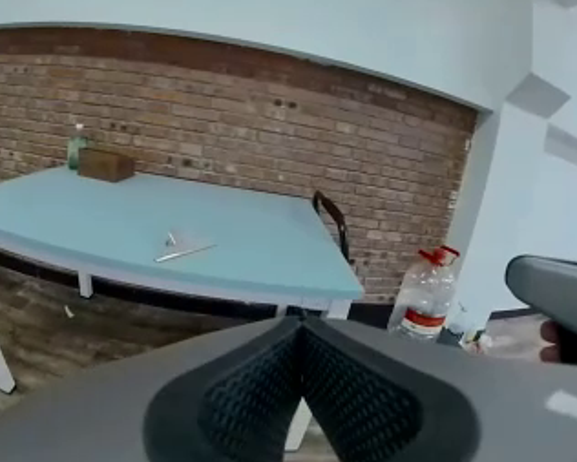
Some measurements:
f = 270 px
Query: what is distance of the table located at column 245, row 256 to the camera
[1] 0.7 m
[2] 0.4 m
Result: 1
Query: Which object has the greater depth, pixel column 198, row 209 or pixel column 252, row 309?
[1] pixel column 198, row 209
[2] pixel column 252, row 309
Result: 2
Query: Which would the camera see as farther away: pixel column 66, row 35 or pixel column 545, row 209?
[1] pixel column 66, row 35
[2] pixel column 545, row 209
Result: 2
